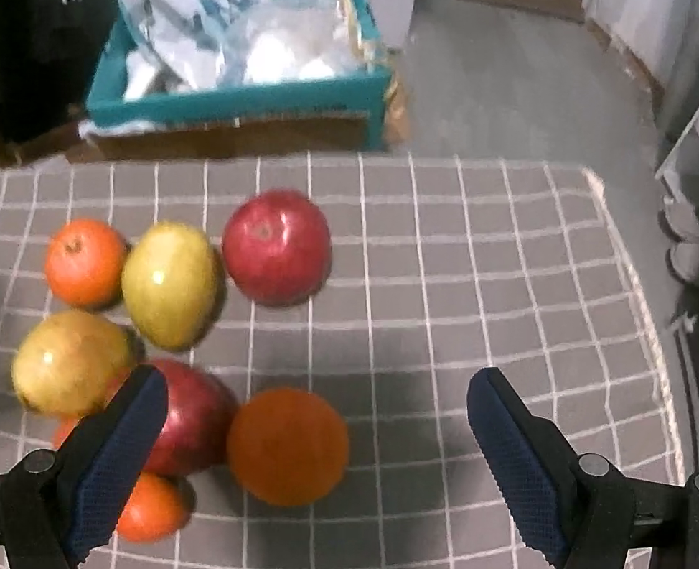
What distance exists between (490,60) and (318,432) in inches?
48.06

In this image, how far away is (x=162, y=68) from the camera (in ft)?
1.562

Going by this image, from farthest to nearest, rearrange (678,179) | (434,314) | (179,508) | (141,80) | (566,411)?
(678,179) > (141,80) > (434,314) > (566,411) > (179,508)

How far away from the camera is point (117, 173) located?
1.031 feet

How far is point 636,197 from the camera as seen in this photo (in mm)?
902

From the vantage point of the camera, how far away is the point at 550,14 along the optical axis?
1.351m

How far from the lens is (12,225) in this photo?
298 millimetres

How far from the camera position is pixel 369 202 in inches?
13.13

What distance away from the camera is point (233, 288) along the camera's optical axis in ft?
1.006

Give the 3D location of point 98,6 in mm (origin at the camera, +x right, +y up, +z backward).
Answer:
(-338, 376, -444)

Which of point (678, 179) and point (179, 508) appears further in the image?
point (678, 179)

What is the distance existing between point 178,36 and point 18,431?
46.1 centimetres

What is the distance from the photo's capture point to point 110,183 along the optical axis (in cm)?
31.4

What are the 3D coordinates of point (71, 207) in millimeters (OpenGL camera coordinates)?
(-229, 61, -310)

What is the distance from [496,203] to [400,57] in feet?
3.014

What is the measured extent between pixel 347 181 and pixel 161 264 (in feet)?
0.517

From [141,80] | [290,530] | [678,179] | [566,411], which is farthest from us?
[678,179]

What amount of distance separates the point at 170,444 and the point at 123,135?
1.236 ft

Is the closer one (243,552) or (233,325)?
(243,552)

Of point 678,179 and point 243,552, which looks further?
point 678,179

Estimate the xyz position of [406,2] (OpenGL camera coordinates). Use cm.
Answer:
(15.3, 68.9, -92.8)

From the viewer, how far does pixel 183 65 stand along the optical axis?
451mm

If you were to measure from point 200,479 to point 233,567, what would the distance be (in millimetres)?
59
